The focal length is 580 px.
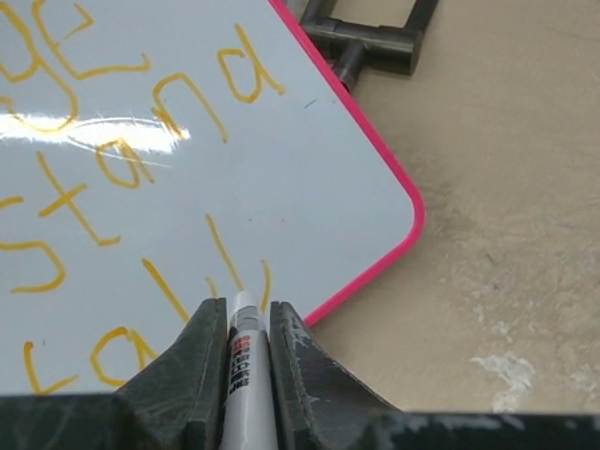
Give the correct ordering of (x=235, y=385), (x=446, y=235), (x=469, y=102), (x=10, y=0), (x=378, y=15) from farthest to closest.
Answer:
(x=378, y=15)
(x=469, y=102)
(x=446, y=235)
(x=10, y=0)
(x=235, y=385)

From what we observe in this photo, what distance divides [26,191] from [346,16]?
0.894 ft

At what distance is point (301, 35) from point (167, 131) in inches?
3.53

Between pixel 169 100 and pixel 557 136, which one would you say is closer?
pixel 169 100

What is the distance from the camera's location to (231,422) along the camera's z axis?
9.4cm

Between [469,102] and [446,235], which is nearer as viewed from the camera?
[446,235]

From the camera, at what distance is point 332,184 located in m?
0.327

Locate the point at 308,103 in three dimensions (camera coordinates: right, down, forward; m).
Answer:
(0.004, -0.067, 0.320)

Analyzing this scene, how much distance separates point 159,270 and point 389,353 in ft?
0.471

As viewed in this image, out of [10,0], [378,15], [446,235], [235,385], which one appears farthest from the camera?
[378,15]

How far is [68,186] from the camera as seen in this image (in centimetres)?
30.4

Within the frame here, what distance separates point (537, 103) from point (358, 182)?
14.9 centimetres

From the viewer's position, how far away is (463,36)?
420mm

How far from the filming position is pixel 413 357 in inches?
13.64

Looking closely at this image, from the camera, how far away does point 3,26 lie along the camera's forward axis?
289mm

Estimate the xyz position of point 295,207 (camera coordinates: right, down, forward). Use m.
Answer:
(-0.003, -0.010, 0.326)

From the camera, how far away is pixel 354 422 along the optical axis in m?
0.076

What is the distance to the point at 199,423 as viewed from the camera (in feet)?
0.240

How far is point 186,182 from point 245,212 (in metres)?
0.036

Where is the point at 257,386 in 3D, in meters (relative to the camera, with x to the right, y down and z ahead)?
(-0.008, 0.029, 0.104)

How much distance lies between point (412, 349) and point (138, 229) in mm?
174

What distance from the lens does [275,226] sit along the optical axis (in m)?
0.325

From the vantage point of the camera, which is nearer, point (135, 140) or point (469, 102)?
point (135, 140)
